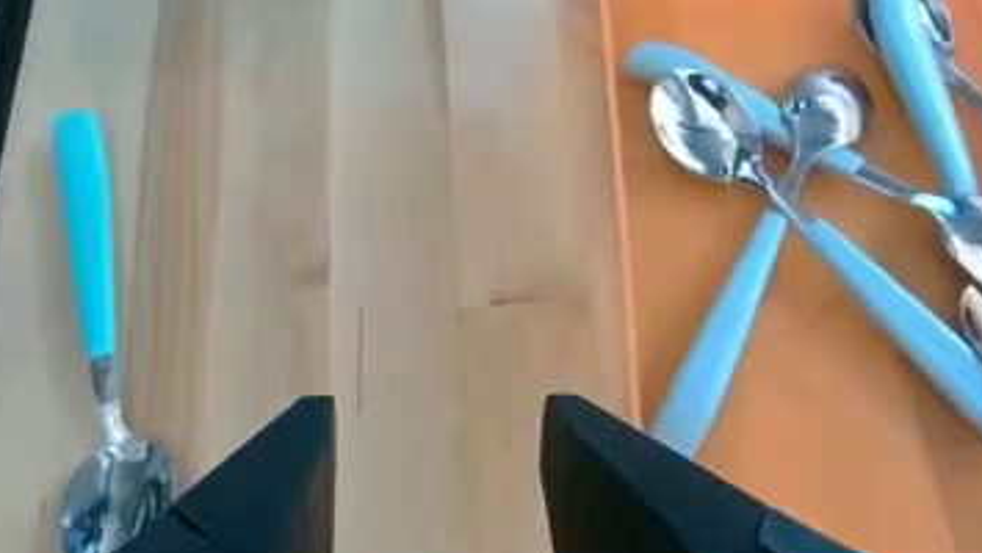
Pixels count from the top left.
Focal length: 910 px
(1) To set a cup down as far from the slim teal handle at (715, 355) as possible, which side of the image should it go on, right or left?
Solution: left
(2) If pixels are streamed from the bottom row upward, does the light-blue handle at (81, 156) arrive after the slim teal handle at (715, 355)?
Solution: yes
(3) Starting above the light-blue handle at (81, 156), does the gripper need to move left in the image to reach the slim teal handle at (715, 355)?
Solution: no
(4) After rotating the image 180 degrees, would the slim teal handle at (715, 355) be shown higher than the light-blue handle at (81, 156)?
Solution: yes
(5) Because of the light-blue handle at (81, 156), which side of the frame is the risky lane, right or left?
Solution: left
